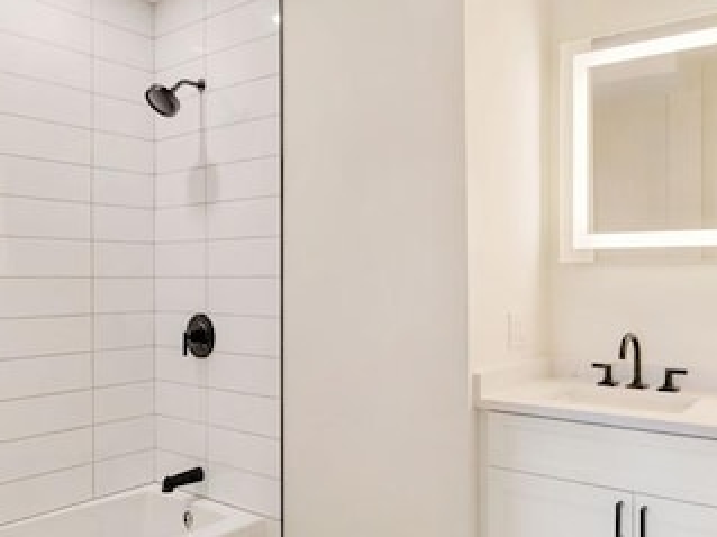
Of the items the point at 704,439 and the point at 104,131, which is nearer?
the point at 704,439

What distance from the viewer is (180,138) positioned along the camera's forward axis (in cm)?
304

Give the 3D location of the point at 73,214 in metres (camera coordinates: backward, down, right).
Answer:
(-2.87, -0.22, -1.16)

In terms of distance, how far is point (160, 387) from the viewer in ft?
10.2

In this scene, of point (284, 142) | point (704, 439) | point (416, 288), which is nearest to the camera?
point (704, 439)

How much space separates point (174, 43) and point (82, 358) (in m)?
1.43

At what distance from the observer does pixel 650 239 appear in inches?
87.2

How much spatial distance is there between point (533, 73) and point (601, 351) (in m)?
1.04

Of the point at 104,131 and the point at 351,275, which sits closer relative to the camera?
the point at 351,275

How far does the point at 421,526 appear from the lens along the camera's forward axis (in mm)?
2134

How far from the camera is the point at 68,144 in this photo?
113 inches

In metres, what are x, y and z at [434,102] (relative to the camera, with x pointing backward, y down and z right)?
(-2.14, -0.53, 0.25)

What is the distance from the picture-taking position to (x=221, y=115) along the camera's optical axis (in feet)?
9.35

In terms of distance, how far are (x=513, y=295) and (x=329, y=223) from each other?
706 millimetres

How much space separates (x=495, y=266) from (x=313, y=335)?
73cm

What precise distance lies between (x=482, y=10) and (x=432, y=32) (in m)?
0.18

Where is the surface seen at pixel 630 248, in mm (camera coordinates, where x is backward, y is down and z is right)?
(-2260, -68, 958)

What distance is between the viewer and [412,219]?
219 cm

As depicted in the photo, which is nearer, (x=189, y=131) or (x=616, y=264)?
(x=616, y=264)

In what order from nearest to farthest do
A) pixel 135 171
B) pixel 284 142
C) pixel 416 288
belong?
pixel 416 288 < pixel 284 142 < pixel 135 171

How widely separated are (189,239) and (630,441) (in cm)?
202

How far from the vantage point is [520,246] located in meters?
2.31

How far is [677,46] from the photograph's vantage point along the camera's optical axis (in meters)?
2.19
